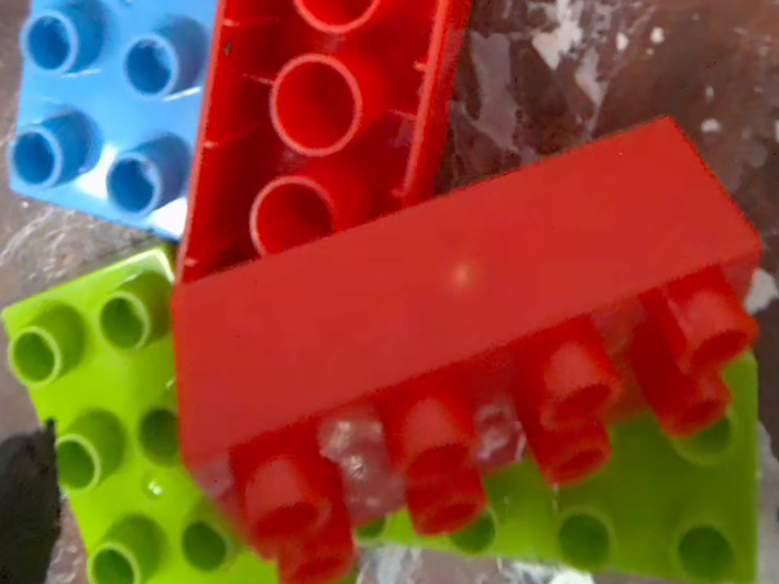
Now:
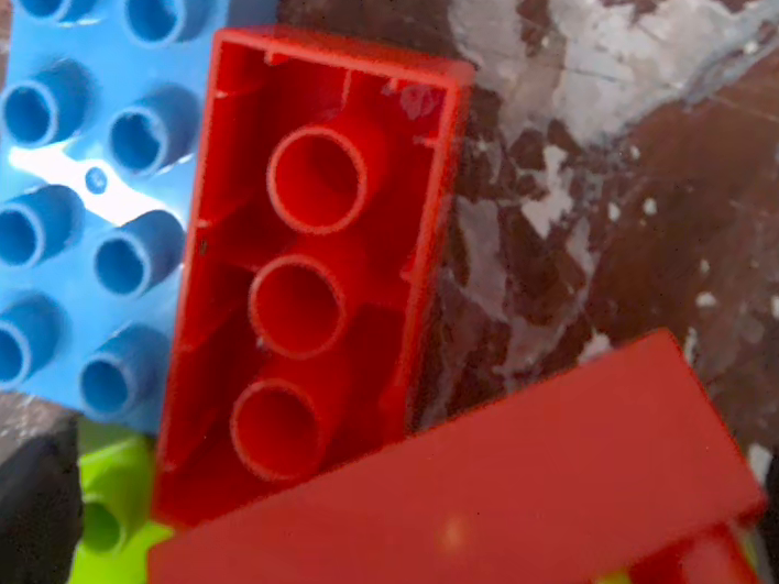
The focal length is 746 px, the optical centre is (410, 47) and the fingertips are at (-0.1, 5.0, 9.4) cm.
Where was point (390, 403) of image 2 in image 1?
[403, 192]
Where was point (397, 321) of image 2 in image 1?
[411, 114]
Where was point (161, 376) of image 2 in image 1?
[185, 176]
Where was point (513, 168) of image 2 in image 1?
[524, 2]
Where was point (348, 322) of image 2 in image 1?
[363, 121]
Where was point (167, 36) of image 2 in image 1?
out of view
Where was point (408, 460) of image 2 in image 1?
[420, 218]
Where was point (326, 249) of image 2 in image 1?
[344, 47]
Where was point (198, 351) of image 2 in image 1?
[221, 147]
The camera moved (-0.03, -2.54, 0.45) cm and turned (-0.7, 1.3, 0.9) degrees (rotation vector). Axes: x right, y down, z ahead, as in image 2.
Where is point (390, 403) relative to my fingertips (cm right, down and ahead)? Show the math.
Match in image 1: (403, 192)
Lens distortion: small
Corrected for the turn = (403, 192) rotated by (0.7, -1.3, -0.9) degrees = (388, 183)
Parallax in y = 183 - 403 = -220 px
Pixels from centre = 183 - 47 = 136 px
Depth = (focal length * move down - pixels from centre * move ahead) / parallax = (746 * (-2.54) - 136 * 0.45) / (-220) = (-1894.84 - 61.2) / (-220) = -1956.04 / (-220) = 8.9 cm
Right of the camera ≈ -0.2 cm
Down from the camera ≈ 3.9 cm
Offset = (right, down, depth) - fingertips = (-0.2, 3.9, 8.9) - (-0.1, 5.0, 9.4) = (-0.1, -1.1, -0.5) cm
Would the fingertips close on that exact spot? maybe
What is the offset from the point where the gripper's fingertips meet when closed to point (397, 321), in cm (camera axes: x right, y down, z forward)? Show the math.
Match in image 1: (411, 114)
Lens distortion: small
Corrected for the turn = (411, 114) rotated by (0.7, -1.3, -0.9) degrees = (395, 105)
Parallax in y = 105 - 321 = -216 px
Pixels from centre = 105 - 47 = 58 px
Depth = (focal length * move down - pixels from centre * move ahead) / parallax = (746 * (-2.54) - 58 * 0.45) / (-216) = (-1894.84 - 26.1) / (-216) = -1920.94 / (-216) = 8.9 cm
Right of the camera ≈ -0.2 cm
Down from the camera ≈ 3.1 cm
Offset = (right, down, depth) - fingertips = (-0.2, 3.1, 8.9) - (-0.1, 5.0, 9.4) = (-0.1, -1.9, -0.5) cm
Would the fingertips close on that exact spot? no
